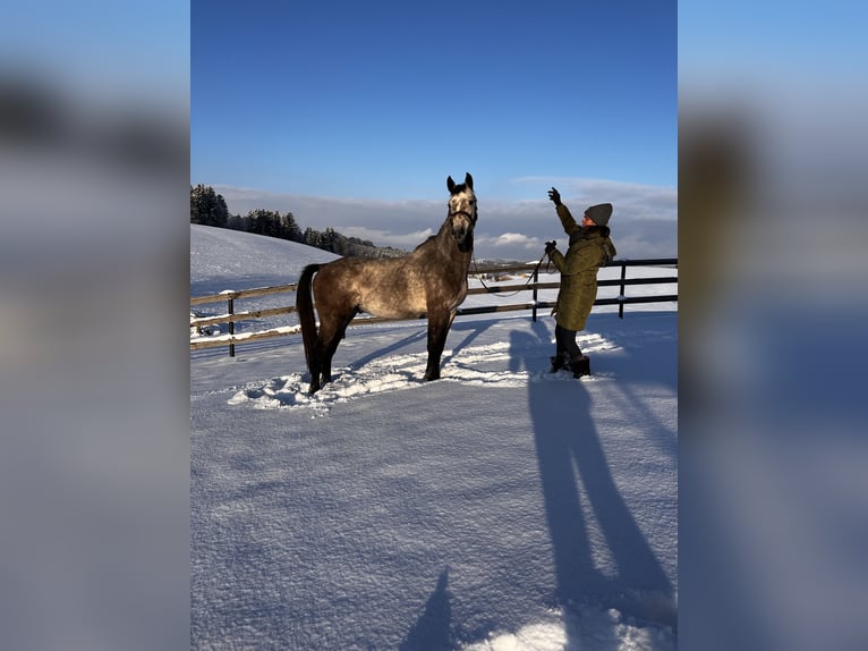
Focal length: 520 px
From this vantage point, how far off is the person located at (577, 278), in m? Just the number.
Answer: 4.74
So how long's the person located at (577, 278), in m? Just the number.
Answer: 1.51
